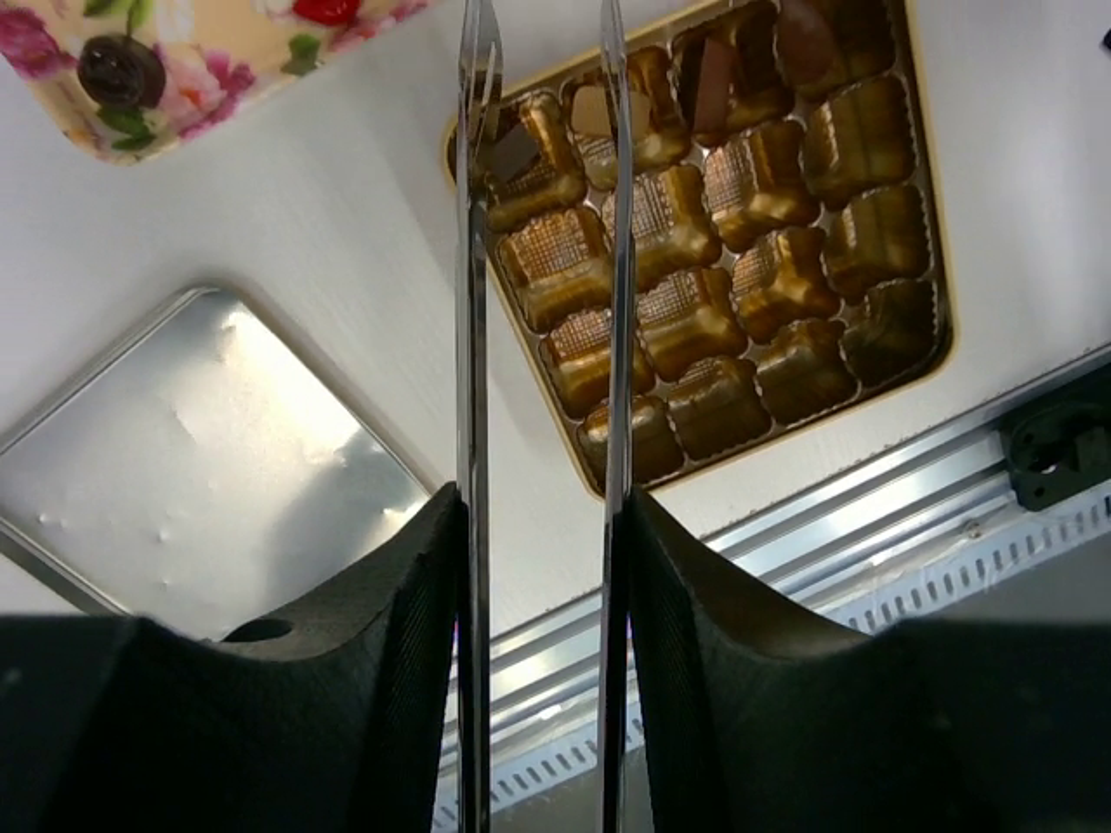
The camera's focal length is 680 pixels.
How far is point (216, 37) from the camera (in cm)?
26.8
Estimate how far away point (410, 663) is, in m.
0.081
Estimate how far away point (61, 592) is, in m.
0.357
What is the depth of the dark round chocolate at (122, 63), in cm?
26.8
